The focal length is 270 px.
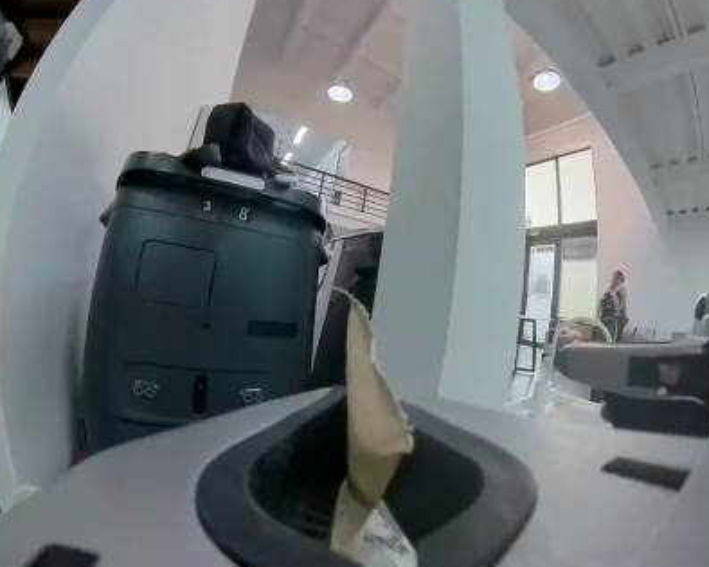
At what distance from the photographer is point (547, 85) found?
3481mm

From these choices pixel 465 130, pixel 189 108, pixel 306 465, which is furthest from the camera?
pixel 189 108

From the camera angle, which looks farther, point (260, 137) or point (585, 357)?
point (260, 137)

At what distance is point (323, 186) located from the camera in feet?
20.111

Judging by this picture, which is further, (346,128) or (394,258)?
(346,128)

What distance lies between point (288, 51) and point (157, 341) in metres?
5.965

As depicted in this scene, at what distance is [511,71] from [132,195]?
2.971 feet

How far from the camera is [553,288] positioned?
4.866 meters

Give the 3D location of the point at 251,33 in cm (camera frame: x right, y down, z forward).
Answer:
(-187.0, -441.3, 350.6)

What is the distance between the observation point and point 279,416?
83mm

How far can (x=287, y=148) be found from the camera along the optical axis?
571.2 centimetres

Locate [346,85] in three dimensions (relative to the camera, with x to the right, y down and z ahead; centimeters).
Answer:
(-17.2, -401.7, 468.6)

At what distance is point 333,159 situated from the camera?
6.135 meters

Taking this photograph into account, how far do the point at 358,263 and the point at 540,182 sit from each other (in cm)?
633.7

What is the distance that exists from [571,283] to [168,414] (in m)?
6.165

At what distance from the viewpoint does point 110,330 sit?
17.25 inches

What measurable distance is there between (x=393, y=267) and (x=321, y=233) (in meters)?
0.238

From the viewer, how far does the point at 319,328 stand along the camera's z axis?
3.568 feet

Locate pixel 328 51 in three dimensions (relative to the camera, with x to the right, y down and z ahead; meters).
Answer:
(-0.518, -4.482, 4.172)

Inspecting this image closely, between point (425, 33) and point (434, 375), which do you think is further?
point (425, 33)

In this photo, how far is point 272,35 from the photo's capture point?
12.042 ft

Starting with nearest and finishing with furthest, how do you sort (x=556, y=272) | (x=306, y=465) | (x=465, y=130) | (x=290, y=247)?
(x=306, y=465), (x=465, y=130), (x=290, y=247), (x=556, y=272)

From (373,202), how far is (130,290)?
6650 millimetres
